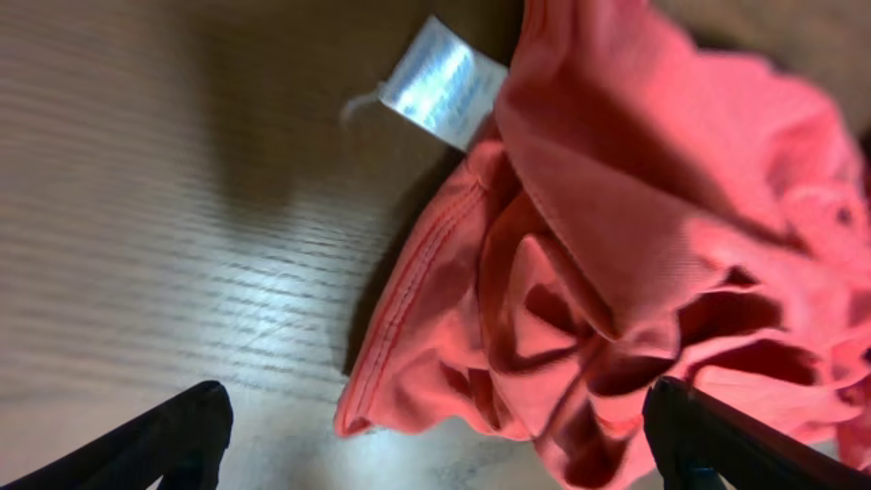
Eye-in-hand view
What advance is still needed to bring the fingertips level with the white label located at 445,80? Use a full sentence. The remaining forward travel before the fingers are even with the white label located at 445,80 is 3.8 inches.
